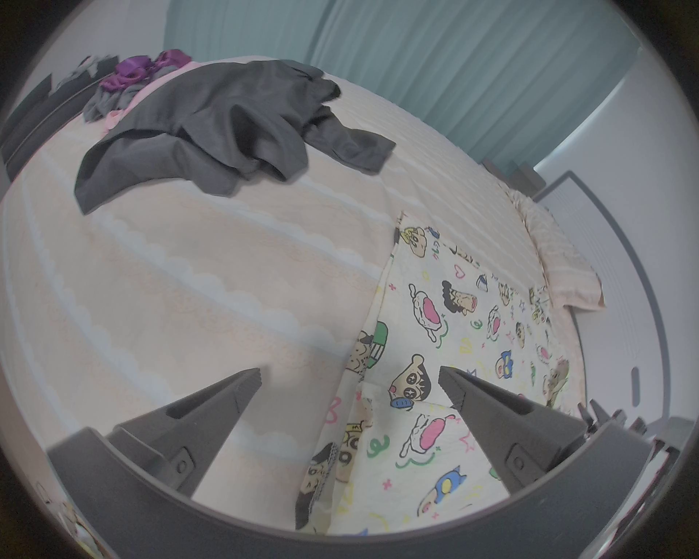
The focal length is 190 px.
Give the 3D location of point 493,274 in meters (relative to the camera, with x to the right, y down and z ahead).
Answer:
(0.262, -0.010, 0.290)

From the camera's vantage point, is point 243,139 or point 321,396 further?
point 243,139

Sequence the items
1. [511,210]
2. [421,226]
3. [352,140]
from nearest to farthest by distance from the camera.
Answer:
1. [421,226]
2. [352,140]
3. [511,210]

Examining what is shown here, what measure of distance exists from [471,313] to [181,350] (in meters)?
0.29

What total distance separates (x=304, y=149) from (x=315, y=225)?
0.11 m

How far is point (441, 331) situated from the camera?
0.18m

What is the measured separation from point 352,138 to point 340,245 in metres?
0.24

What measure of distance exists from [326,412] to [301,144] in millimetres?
271

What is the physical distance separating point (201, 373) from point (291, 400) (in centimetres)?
6.0

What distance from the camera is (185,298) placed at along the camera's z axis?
0.10m

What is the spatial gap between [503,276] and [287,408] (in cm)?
40.9

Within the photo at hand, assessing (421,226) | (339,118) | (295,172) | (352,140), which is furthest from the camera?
(339,118)

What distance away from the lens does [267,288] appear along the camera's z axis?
133mm

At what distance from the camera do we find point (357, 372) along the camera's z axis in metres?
0.13

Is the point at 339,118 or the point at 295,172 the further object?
the point at 339,118

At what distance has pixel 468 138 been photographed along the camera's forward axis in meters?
1.00

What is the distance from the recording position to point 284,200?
0.582 ft

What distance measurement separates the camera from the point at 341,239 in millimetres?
181

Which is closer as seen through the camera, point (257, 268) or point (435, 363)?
point (257, 268)

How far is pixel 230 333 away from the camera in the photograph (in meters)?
0.11

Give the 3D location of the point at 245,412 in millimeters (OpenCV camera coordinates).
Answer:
(-63, 82, 92)

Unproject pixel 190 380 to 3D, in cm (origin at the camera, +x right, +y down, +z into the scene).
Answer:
(-9.7, 6.2, 8.6)

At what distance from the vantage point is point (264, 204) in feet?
0.55
